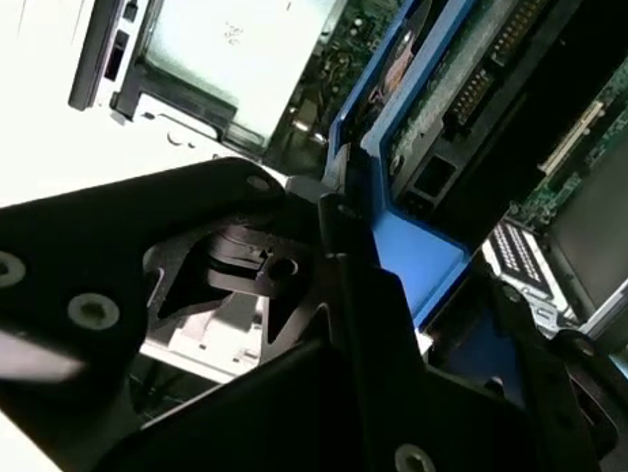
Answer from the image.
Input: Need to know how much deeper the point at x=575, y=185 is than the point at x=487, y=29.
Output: The gap is 12.8 inches.
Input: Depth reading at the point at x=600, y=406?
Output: 4.2 inches from the camera.
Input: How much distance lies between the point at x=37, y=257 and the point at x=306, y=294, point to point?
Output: ~1.9 inches
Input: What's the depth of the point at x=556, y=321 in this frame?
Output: Somewhere near 12.8 inches.
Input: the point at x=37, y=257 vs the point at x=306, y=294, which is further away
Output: The point at x=306, y=294 lies farther out.
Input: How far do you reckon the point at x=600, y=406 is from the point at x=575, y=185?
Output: That's roughly 15.2 inches.
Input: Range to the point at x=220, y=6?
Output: The point at x=220, y=6 sits about 10.6 inches away.
